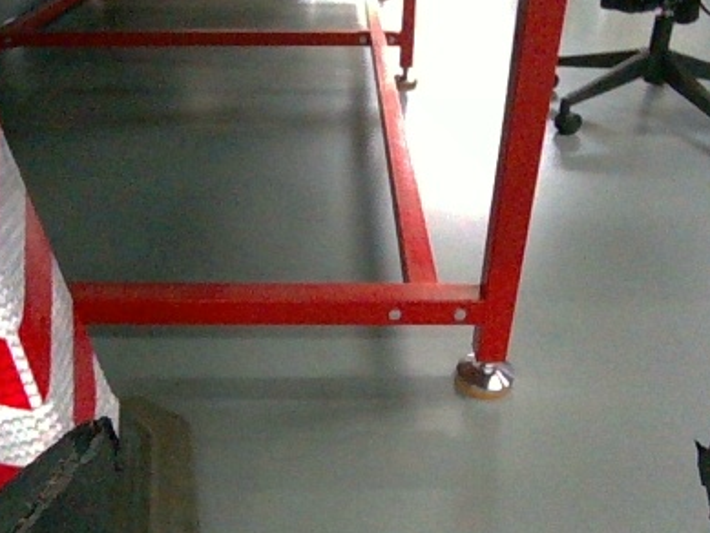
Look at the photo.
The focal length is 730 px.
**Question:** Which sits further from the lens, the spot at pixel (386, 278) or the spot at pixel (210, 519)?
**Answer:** spot at pixel (386, 278)

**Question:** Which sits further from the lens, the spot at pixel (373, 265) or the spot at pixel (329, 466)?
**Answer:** spot at pixel (373, 265)

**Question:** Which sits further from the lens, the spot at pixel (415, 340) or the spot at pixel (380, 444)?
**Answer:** spot at pixel (415, 340)

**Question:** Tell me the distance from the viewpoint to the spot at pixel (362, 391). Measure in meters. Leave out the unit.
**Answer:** 0.967

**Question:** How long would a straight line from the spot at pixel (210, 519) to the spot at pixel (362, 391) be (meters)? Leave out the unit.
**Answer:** 0.269

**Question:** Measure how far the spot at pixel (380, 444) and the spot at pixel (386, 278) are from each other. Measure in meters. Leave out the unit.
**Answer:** 0.375

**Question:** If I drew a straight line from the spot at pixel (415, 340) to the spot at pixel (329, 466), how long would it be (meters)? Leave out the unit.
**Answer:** 0.268

